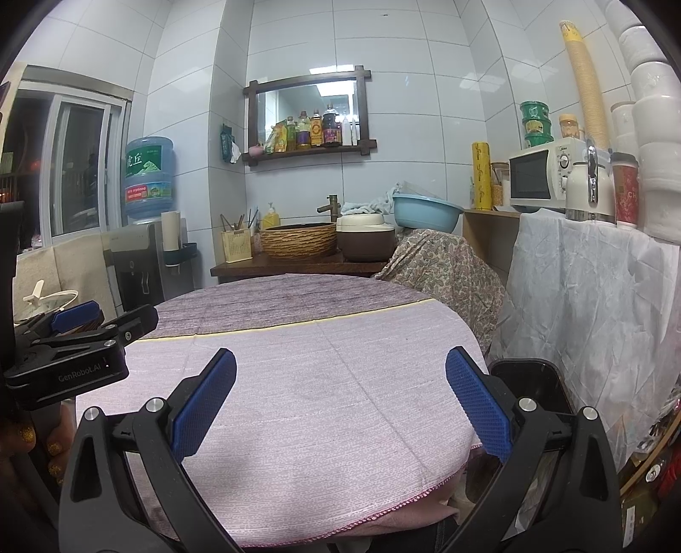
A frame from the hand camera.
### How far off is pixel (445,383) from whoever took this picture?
Roughly 30.6 cm

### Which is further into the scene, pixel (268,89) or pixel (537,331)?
Pixel (268,89)

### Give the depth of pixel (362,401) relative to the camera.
Roughly 28.9 cm

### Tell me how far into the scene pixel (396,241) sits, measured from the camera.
Roughly 109.2 cm

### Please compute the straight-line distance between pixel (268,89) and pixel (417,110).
Roughly 90.4 cm

